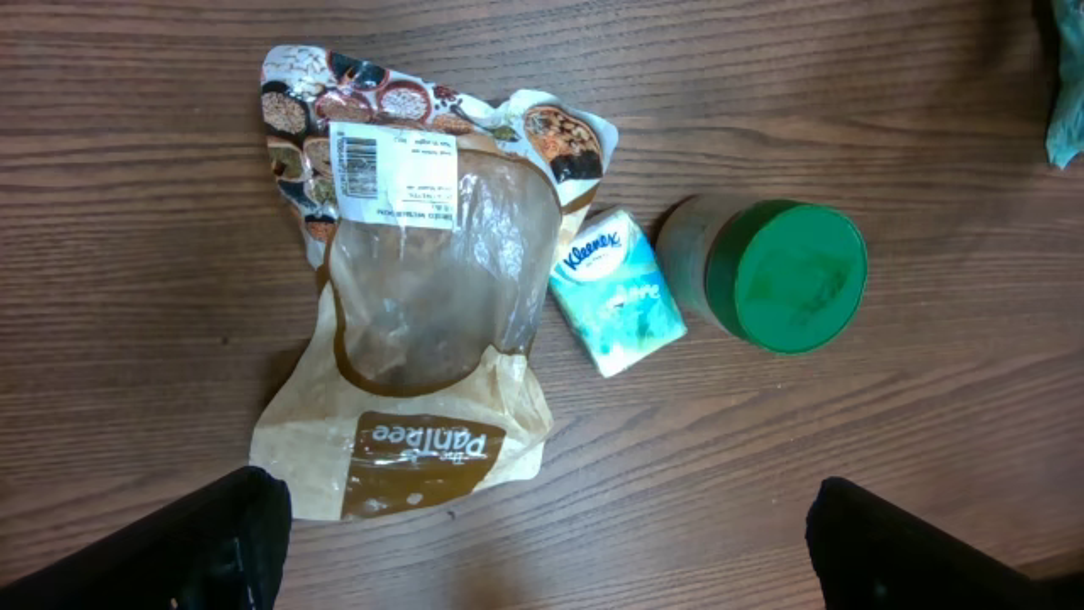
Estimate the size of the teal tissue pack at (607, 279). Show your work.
Real span ≈ 7.4 cm
Opposite edges: (581, 230), (648, 355)
Apparent span = √((648 - 581)² + (355 - 230)²) = 142 px
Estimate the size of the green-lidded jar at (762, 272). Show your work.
Real span ≈ 9.6 cm
Opposite edges: (657, 255), (863, 289)
Apparent span = √((863 - 657)² + (289 - 255)²) = 209 px
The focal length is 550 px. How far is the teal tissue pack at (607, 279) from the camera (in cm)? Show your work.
Distance = focal length × real span / apparent span = 550 × 7.4 / 142 = 28.7 cm
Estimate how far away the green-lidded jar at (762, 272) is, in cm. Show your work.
Distance = focal length × real span / apparent span = 550 × 9.6 / 209 = 25.3 cm
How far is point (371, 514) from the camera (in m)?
0.28
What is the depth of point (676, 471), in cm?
34.6
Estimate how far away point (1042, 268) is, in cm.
37.4
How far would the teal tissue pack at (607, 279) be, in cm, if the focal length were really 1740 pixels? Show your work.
Distance = focal length × real span / apparent span = 1740 × 7.4 / 142 = 90.7 cm
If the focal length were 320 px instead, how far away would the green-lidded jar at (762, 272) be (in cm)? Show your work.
Distance = focal length × real span / apparent span = 320 × 9.6 / 209 = 14.7 cm
